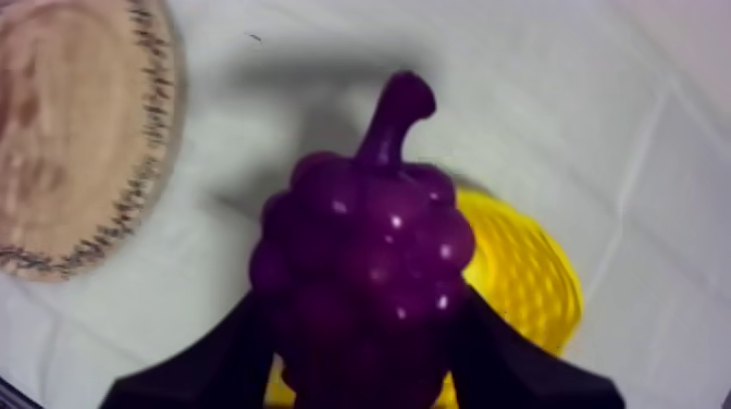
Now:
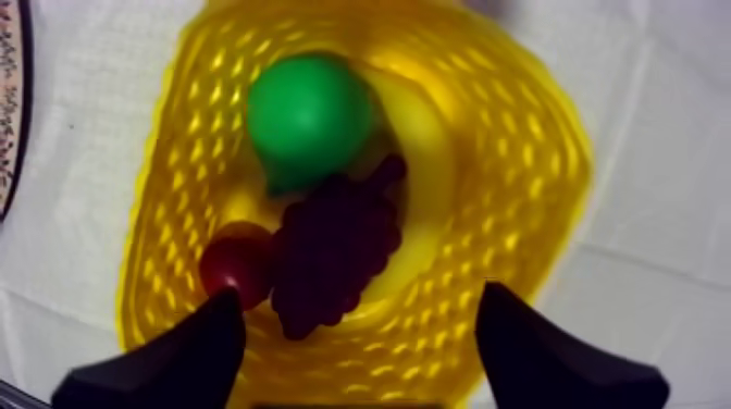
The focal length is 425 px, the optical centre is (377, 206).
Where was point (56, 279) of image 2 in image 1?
[142, 329]
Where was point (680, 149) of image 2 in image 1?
[631, 295]
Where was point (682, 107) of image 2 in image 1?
[637, 266]
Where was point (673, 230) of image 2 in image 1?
[619, 351]
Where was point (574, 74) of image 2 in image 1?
[569, 243]
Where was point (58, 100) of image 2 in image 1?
[192, 186]
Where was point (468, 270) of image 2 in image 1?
hidden
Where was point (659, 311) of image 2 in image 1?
out of view
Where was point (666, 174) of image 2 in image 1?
[619, 312]
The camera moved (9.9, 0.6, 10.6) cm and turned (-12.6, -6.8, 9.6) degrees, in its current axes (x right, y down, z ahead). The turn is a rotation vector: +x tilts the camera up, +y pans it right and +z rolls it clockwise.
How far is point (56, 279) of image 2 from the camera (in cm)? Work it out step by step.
Match in image 1: (142, 329)
Lens distortion: too large to triangulate
Estimated depth ≈ 25.7 cm
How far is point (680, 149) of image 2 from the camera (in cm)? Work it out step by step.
Match in image 1: (631, 295)
Lens distortion: too large to triangulate
Estimated depth ≈ 27.2 cm
